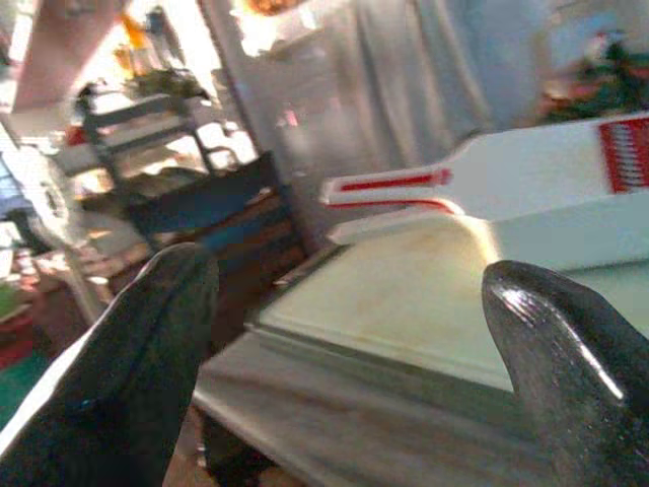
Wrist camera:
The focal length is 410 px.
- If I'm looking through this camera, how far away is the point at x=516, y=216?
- It's about 264 millimetres away.
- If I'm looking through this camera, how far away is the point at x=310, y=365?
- About 312 millimetres from the camera.
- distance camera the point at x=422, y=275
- 340 millimetres.
